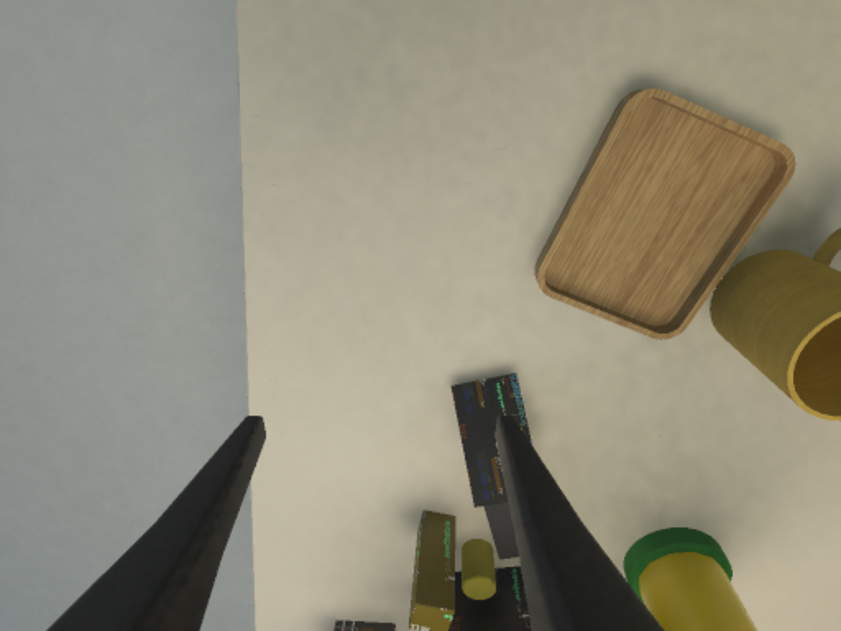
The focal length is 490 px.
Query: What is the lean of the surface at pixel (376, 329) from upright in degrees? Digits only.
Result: 90
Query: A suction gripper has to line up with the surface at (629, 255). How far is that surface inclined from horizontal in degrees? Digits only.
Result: 0
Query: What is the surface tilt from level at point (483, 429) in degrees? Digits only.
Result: 35
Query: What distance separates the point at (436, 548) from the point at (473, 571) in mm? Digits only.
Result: 46
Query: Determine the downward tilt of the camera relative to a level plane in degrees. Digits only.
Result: 66
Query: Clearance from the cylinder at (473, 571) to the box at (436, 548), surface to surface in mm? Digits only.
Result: 15
